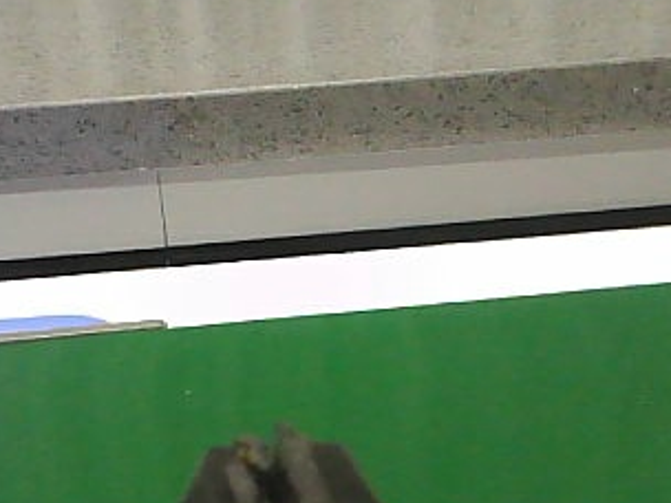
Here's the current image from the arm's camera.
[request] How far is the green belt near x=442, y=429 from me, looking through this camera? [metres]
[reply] 0.320 metres
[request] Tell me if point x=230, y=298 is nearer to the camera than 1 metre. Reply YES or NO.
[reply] YES
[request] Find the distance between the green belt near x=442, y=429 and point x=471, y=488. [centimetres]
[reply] 2.8 centimetres
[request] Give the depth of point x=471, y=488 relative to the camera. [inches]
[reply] 11.6 inches
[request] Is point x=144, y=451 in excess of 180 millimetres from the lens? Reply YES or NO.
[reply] YES
